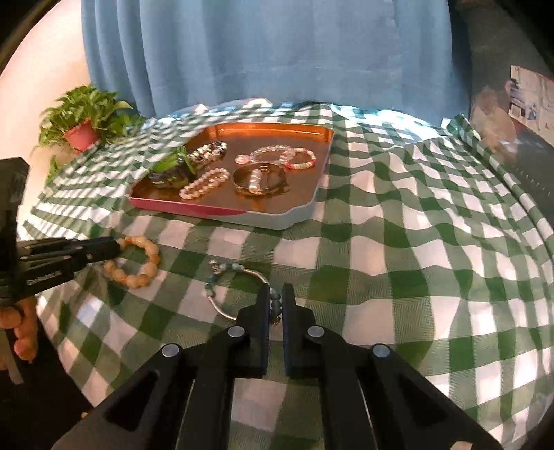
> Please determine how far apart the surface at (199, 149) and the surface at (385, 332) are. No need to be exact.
36 centimeters.
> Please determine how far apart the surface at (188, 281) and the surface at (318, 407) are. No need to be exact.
13 centimeters.
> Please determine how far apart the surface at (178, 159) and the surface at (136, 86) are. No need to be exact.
59 centimeters.
